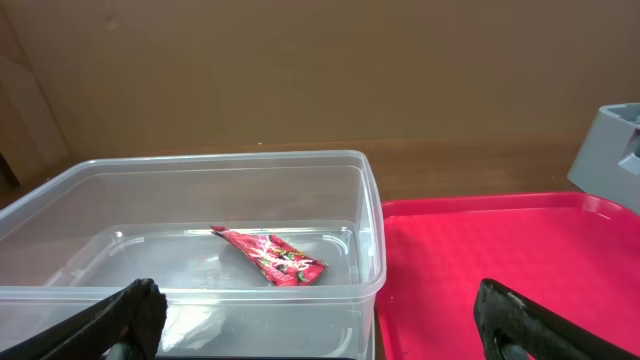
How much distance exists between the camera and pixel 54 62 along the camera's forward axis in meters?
0.547

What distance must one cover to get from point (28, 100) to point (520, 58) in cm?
85.1

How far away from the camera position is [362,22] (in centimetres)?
51.9

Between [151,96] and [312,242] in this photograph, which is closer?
[312,242]

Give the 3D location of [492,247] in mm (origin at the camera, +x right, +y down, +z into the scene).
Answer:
(182, 70, 342)

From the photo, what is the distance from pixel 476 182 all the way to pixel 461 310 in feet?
0.773

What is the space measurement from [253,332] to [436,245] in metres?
0.206

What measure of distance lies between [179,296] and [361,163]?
196 mm

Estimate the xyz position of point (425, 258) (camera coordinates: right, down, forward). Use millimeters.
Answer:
(108, 80, 336)

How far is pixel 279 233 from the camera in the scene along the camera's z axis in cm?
37.8

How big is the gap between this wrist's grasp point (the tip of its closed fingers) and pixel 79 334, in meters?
0.057

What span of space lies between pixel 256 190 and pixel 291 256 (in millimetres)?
86

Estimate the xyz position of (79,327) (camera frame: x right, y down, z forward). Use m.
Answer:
(-0.049, 0.030, 0.065)

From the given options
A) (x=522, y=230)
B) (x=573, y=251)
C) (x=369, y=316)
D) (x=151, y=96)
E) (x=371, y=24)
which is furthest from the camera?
(x=151, y=96)

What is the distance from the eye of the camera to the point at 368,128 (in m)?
0.608

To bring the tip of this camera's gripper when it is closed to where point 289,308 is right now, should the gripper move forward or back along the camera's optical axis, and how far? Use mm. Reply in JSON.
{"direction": "forward", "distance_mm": 93}

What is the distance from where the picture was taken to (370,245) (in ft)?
0.789

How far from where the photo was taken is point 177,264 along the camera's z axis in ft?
1.136

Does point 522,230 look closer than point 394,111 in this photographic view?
Yes

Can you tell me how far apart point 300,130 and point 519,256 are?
408 millimetres

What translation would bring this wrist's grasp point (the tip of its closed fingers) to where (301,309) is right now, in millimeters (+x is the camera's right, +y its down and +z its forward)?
(-11, 41, 93)

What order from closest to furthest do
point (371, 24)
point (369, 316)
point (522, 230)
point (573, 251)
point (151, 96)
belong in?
point (369, 316) → point (573, 251) → point (522, 230) → point (371, 24) → point (151, 96)

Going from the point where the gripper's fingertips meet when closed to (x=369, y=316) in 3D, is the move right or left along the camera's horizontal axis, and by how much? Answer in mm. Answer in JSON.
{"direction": "right", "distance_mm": 31}

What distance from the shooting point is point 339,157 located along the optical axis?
328 millimetres

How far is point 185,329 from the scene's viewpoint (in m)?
0.244

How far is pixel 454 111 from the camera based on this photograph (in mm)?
591
